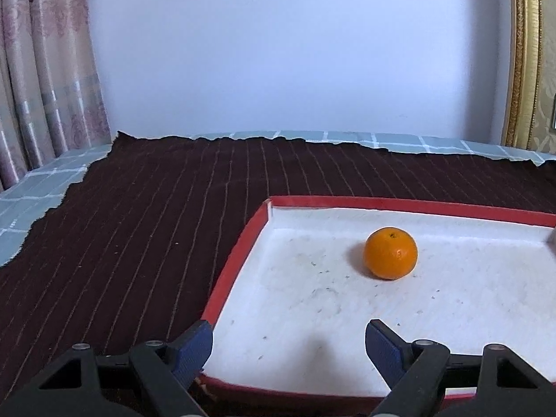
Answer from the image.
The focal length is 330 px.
<question>will need to grip the orange, how wide is it
[metres] Number only.</question>
<answer>0.042</answer>
